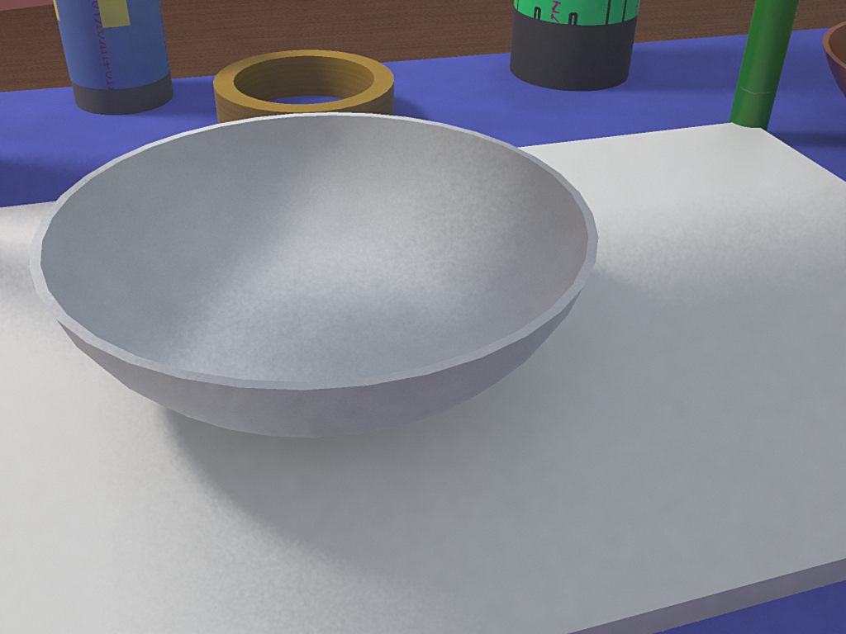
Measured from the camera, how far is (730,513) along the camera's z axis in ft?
0.793

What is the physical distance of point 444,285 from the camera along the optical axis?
0.322m

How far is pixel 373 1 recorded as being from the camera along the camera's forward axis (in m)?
2.892

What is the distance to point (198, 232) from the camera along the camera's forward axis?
0.325 metres

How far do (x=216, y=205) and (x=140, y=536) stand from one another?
14.1 cm

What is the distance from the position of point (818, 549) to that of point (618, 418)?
0.220ft

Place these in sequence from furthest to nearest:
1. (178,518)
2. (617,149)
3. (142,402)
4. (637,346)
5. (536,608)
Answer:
(617,149)
(637,346)
(142,402)
(178,518)
(536,608)

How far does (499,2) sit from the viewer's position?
290.0cm

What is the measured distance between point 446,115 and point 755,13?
0.554 feet

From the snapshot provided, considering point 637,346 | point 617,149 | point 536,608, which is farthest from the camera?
point 617,149

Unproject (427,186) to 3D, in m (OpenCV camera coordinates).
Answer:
(0.002, -0.050, 0.340)

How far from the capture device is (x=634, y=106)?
517 millimetres

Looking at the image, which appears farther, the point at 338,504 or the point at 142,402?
the point at 142,402

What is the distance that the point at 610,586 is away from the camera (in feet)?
0.725

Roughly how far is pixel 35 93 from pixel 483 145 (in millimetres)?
324

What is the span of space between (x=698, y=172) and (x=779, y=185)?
37mm

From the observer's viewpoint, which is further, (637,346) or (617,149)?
(617,149)

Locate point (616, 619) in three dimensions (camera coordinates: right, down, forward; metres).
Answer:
(0.047, 0.073, 0.213)

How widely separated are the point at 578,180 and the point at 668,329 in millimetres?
121

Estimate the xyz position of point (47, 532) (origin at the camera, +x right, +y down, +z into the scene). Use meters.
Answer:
(-0.099, 0.057, 0.232)

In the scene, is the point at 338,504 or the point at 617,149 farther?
the point at 617,149

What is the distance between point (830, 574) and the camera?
23.2 centimetres

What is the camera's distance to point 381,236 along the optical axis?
341 millimetres
